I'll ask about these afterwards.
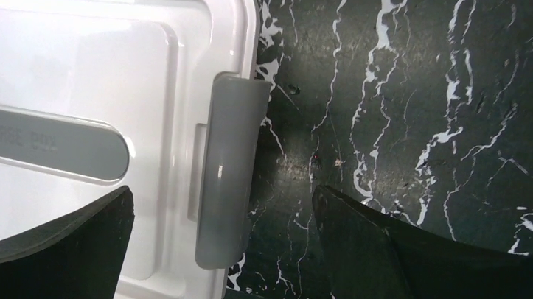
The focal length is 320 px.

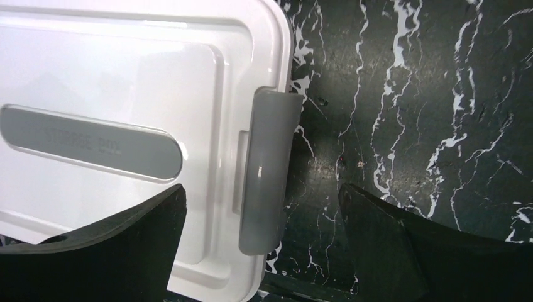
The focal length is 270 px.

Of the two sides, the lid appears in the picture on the left.
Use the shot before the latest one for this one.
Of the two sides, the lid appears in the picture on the left.
